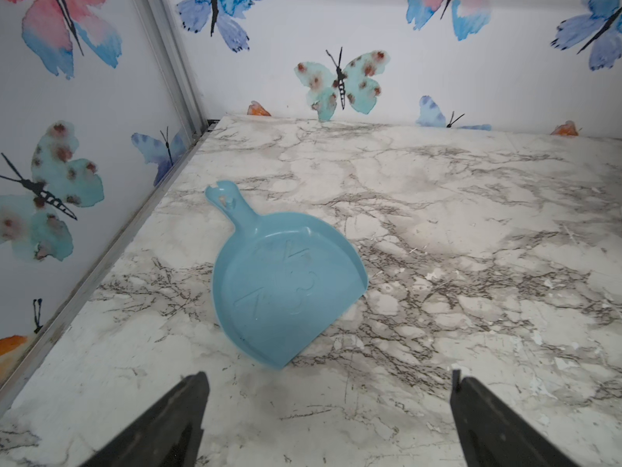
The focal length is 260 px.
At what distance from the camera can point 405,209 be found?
328 millimetres

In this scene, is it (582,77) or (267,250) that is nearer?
(267,250)

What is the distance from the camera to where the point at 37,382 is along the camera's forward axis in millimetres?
222

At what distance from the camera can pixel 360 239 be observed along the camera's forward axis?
0.985 ft

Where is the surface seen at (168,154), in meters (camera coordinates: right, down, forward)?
(-0.255, -0.132, 0.490)

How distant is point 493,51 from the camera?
0.372m

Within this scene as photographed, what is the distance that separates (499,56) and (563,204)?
0.223 meters

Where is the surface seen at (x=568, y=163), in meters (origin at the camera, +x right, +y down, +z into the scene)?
(0.397, -0.101, 0.380)

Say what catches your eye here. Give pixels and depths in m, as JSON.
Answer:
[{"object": "blue dish", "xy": [285, 282], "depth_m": 0.265}]

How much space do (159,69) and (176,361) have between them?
0.445 m

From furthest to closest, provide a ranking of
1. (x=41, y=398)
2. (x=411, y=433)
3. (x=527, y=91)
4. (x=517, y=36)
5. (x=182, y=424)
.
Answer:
1. (x=527, y=91)
2. (x=517, y=36)
3. (x=41, y=398)
4. (x=411, y=433)
5. (x=182, y=424)

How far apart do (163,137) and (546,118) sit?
2.145 feet

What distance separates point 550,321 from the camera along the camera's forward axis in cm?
22.9

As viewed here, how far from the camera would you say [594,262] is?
0.266 meters

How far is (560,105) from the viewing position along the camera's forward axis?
0.400 meters

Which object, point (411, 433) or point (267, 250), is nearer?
point (411, 433)

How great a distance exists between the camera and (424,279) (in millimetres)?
264

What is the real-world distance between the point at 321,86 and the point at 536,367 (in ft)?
1.481
